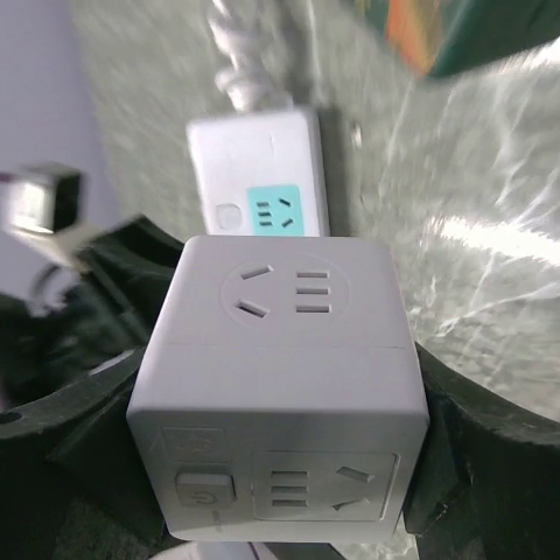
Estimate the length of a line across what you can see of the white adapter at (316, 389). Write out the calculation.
Physical span ≈ 5.6 cm
Endpoints: (135, 387), (423, 391)
Span in pixels = √((423 − 135)² + (391 − 387)²) = 288 px
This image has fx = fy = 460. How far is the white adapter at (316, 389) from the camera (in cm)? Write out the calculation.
Depth = focal length × physical span ÷ span in pixels = 460 × 5.6 ÷ 288 = 8.9 cm
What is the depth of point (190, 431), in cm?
8.8
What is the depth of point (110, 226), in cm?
72.6
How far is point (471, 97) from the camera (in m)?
0.211
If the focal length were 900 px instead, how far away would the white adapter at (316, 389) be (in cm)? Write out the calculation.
Depth = focal length × physical span ÷ span in pixels = 900 × 5.6 ÷ 288 = 17.5 cm
